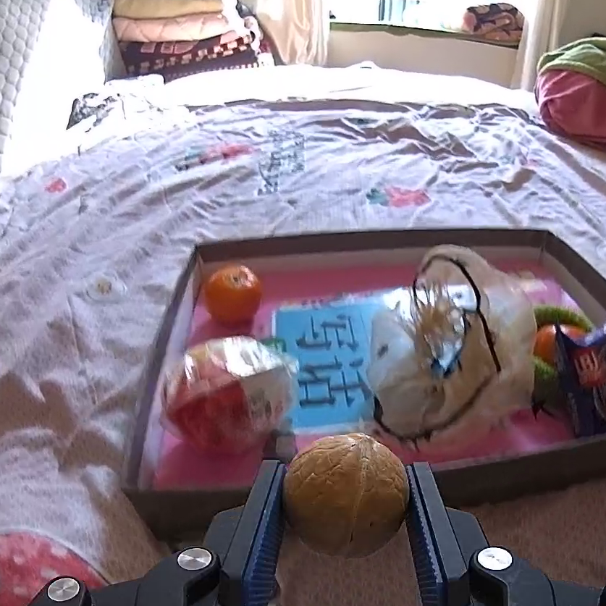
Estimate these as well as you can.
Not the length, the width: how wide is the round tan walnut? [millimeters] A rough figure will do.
31 millimetres
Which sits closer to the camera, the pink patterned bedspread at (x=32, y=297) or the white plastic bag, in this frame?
The white plastic bag
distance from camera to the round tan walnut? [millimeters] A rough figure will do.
100 millimetres
